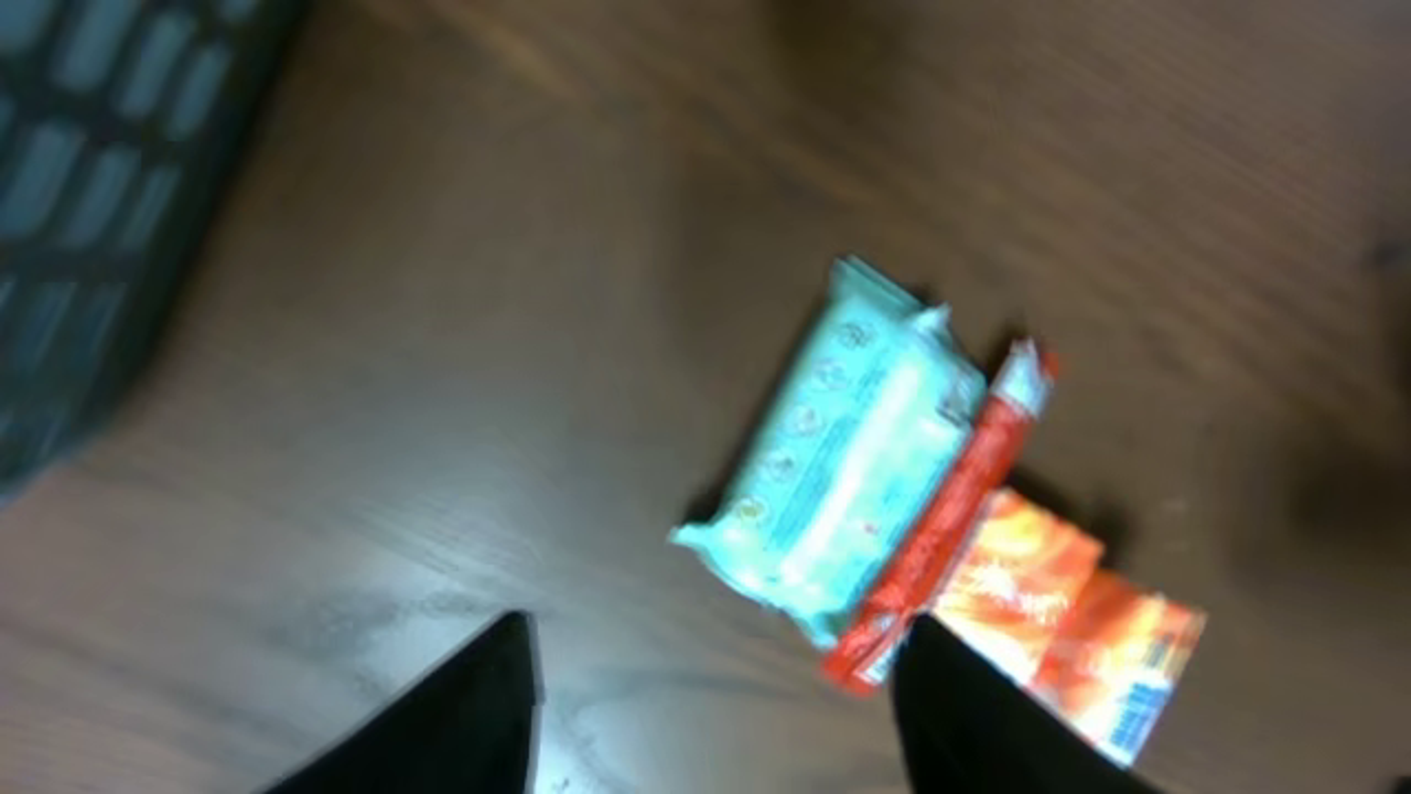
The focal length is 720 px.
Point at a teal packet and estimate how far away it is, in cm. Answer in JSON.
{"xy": [869, 417], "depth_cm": 25.9}
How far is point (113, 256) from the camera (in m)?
0.190
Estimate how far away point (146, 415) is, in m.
0.247
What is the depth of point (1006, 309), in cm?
28.9
